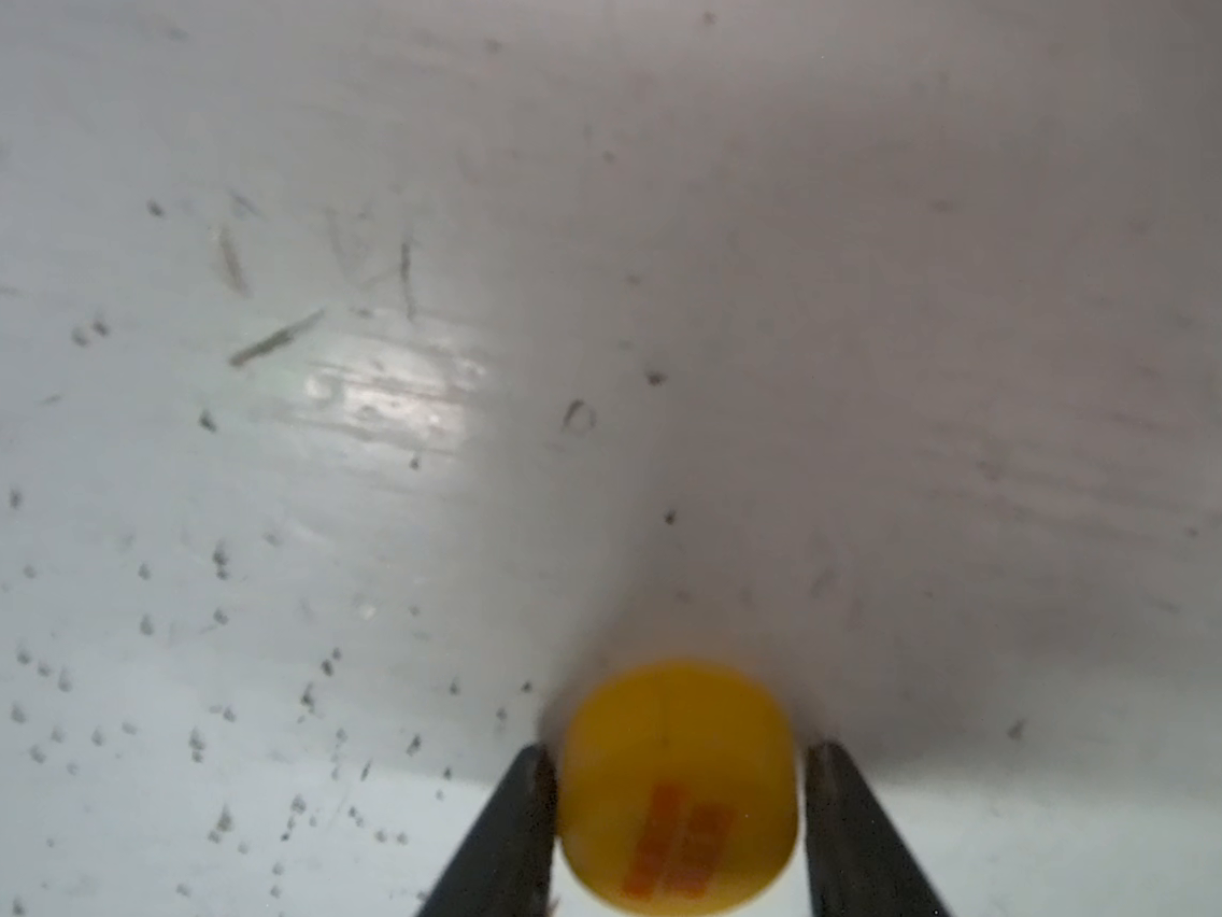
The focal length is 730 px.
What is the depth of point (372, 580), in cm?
8.5
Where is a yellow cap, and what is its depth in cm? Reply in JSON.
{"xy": [677, 758], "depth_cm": 8.0}
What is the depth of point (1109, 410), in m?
0.08
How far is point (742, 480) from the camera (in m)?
0.08
